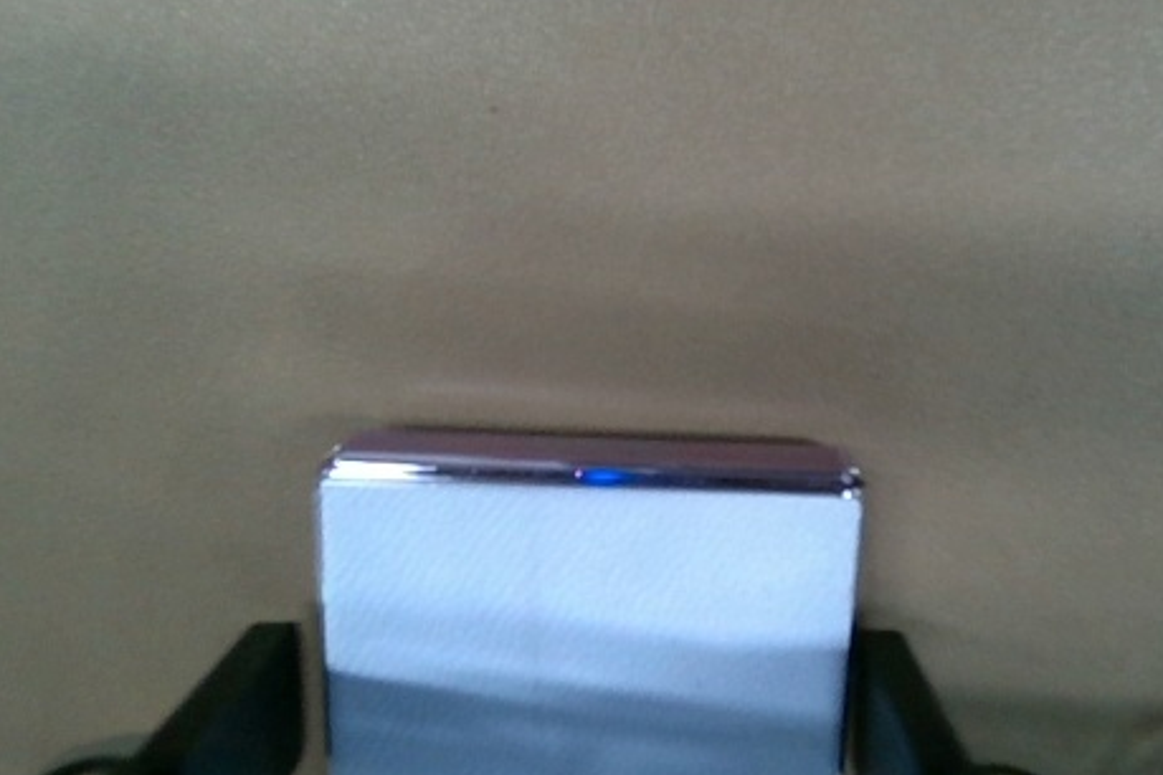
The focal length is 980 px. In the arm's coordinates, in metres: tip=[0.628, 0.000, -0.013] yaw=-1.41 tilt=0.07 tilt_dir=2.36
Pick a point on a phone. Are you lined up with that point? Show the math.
Phone: at (591, 664)
Going straight down, the gripper lands at: (587, 657)
Error right in the image ~ 0.003 m
Error up in the image ~ 0.014 m
Image right, in the arm's axes = (cos(yaw), sin(yaw)) = (cos(-1.41), sin(-1.41)) = (0.160, -0.987)
Image up, in the arm's axes = (-sin(yaw), cos(yaw)) = (0.987, 0.160)
Move = error right * image right + error up * image up = 0.003 * (0.160, -0.987) + 0.014 * (0.987, 0.160) = (0.014, -0.001) m
New position = tip + move = (0.628, 0.000) + (0.014, -0.001) = (0.642, -0.001) m
Distance to move = sqrt(0.014**2 + (-0.001)**2) = 0.014 m
Lined up (within 0.02 m)? 0.014 < 0.02, so yes
